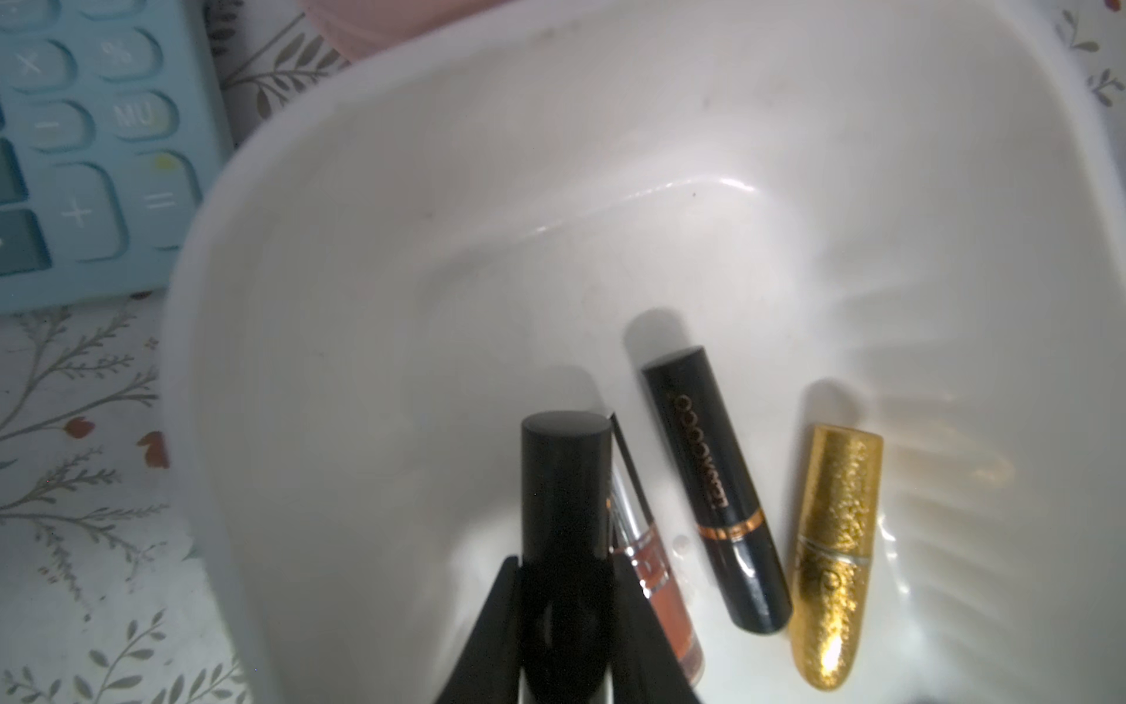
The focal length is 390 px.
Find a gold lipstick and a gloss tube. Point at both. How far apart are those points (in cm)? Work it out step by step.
Gold lipstick: pixel (846, 453), depth ≈ 11.1 cm
Gloss tube: pixel (678, 375), depth ≈ 10.6 cm
Difference across the image ≈ 5.3 cm
Depth difference = 11.1 − 10.6 = 0.5 cm
Distance = √(difference across the image² + depth difference²) = √(5.3² + 0.5²) = 5.3 cm
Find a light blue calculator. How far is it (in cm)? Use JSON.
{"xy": [115, 135], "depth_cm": 10.5}
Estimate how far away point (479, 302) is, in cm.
12.0
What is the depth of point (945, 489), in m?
0.11
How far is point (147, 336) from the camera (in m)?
0.12
